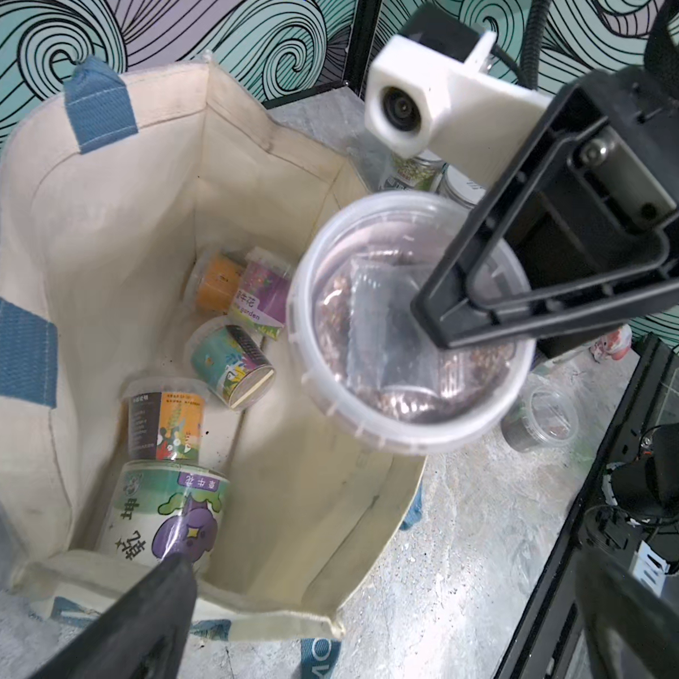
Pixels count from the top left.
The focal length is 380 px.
| gripper-frame vertical shift to the blue-grey strap at pixel (95, 90) (centimeters; use signs: + is down) | -11 |
| TCP lateral offset to the blue-grey strap at pixel (95, 90) (centimeters; use signs: + is right) | -16 |
| left or right the canvas bag at pixel (151, 161) | left |
